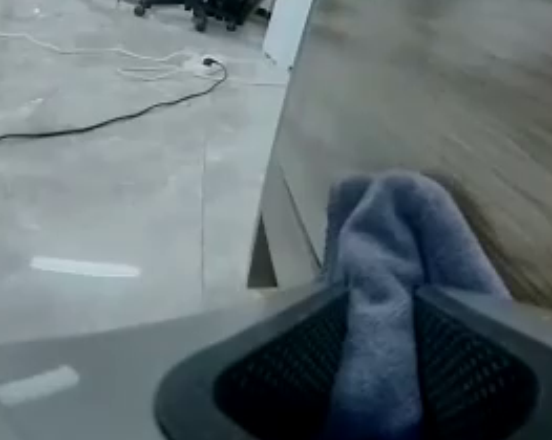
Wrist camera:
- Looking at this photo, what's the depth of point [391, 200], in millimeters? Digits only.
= 111
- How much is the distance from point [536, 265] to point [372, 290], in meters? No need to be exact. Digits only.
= 0.05
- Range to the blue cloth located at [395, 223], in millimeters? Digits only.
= 109
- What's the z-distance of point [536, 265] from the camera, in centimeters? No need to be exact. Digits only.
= 7
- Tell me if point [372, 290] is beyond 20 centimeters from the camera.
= no
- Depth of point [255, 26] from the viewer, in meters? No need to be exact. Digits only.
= 2.22
